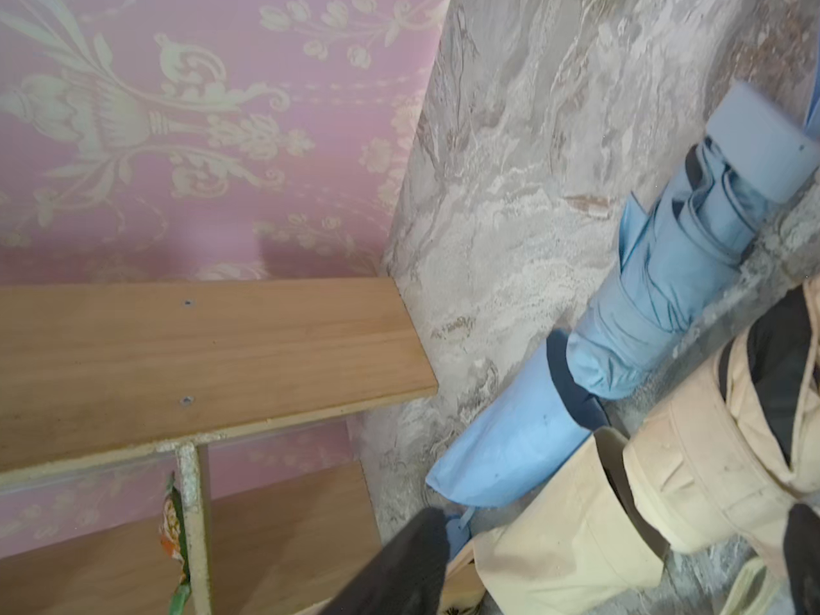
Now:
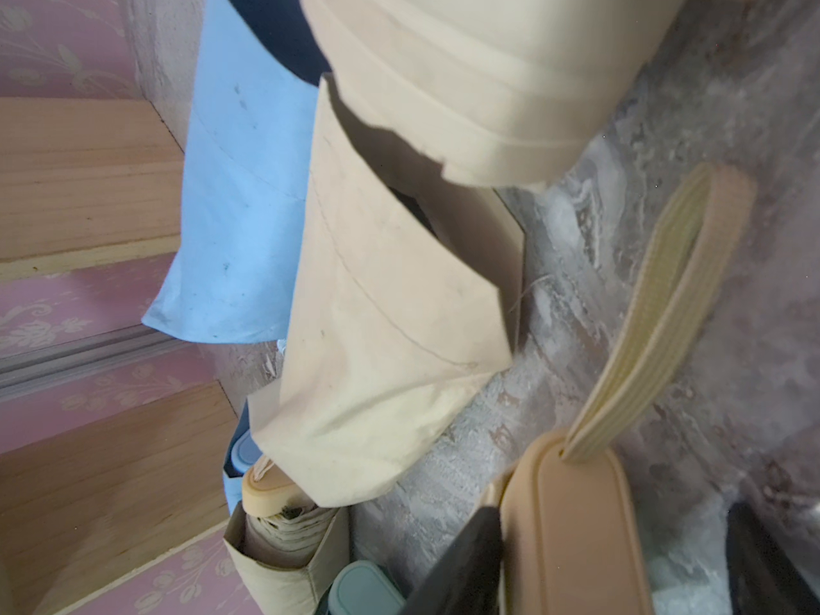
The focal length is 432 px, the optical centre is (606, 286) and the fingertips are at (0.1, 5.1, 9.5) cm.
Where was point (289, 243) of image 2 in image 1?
[535, 473]
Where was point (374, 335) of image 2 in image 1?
[595, 561]
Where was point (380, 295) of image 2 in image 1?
[605, 546]
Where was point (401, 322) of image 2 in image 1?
[611, 561]
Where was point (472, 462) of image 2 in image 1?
out of view
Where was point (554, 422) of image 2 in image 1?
out of view
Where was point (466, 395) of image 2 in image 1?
[624, 590]
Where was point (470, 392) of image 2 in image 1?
[627, 589]
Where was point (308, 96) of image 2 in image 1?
[579, 431]
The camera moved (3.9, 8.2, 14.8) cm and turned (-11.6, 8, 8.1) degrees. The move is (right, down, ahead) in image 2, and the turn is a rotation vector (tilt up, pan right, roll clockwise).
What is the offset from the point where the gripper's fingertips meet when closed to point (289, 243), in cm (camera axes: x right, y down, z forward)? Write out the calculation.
Same point in image 1: (535, 473)
Lens distortion: small
Without the rotation = (535, 473) rotated by (11.6, -8, -8.1) degrees = (499, 392)
Shift in x = 499 - 289 = 210 px
Pixels from centre = 499 - 606 = -107 px
Depth = (focal length * move right - pixels from centre * move ahead) / shift = (432 * 3.9 - (-107) * 14.8) / 210 = (1684.8 - (-1583.6)) / 210 = 3268.4 / 210 = 15.6 cm
Right of the camera = (x - centre x) * depth / focal length = (289 - 606) * 15.6 / 432 = -11.4 cm
Down from the camera = (y - centre y) * depth / focal length = (243 - 286) * 15.6 / 432 = -1.6 cm
Offset = (right, down, depth) - fingertips = (-11.4, -1.6, 15.6) - (0.1, 5.1, 9.5) = (-11.5, -6.7, 6.1) cm
Is that point where the fingertips would close? no
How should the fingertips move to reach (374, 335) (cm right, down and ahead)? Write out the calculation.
Same point in image 1: (595, 561)
Lens distortion: small
Without the rotation = (595, 561) rotated by (11.6, -8, -8.1) degrees = (568, 455)
Shift in x = 568 - 374 = 194 px
Pixels from centre = 568 - 606 = -38 px
Depth = (focal length * move right - pixels from centre * move ahead) / shift = (432 * 3.9 - (-38) * 14.8) / 194 = (1684.8 - (-562.4)) / 194 = 2247.2 / 194 = 11.6 cm
Right of the camera = (x - centre x) * depth / focal length = (374 - 606) * 11.6 / 432 = -6.2 cm
Down from the camera = (y - centre y) * depth / focal length = (335 - 286) * 11.6 / 432 = 1.3 cm
Offset = (right, down, depth) - fingertips = (-6.2, 1.3, 11.6) - (0.1, 5.1, 9.5) = (-6.3, -3.8, 2.1) cm
Is that point where the fingertips would close? no
